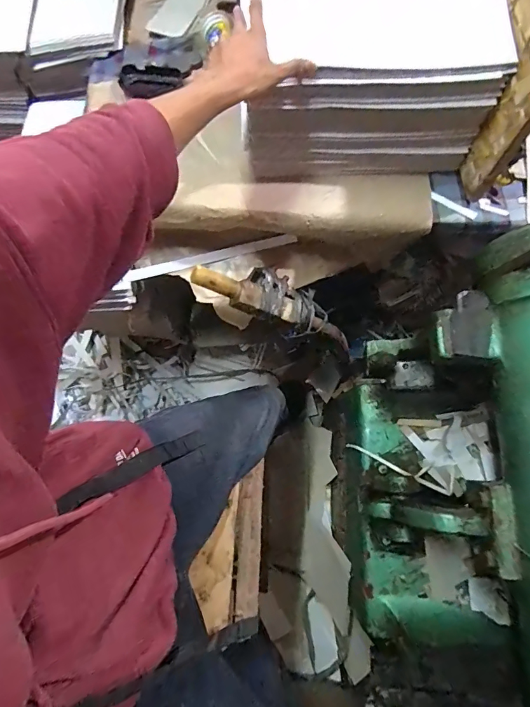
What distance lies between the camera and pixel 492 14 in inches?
23.15

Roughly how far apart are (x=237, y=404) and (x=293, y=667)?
0.91 metres

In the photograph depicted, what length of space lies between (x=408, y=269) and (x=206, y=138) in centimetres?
50.1

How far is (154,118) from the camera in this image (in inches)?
15.00

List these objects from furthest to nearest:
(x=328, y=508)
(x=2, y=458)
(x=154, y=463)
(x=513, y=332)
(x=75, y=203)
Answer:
(x=328, y=508) > (x=513, y=332) > (x=154, y=463) > (x=75, y=203) > (x=2, y=458)

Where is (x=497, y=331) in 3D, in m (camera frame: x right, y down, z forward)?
(0.351, -0.033, 0.587)

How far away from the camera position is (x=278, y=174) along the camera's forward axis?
0.69 m

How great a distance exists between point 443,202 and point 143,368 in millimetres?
959

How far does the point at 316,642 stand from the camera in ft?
3.71

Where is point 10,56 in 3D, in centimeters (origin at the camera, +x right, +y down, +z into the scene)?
(-49.4, -57.8, 78.5)

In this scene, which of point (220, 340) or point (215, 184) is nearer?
point (215, 184)

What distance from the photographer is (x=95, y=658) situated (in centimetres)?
37.9

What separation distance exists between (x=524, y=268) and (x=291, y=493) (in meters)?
0.95

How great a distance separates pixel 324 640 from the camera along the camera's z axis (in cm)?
112.3

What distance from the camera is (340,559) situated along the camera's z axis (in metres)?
1.10

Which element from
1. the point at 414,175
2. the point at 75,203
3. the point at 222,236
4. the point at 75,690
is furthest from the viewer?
the point at 222,236

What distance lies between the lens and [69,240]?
0.29 meters

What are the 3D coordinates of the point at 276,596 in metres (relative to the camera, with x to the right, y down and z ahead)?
(0.034, 0.698, 1.163)

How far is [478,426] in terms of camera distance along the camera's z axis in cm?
84.3

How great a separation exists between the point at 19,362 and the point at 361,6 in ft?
2.35

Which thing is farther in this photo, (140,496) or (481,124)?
(481,124)

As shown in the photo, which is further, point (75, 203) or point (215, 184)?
point (215, 184)

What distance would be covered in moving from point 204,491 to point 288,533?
75.0cm
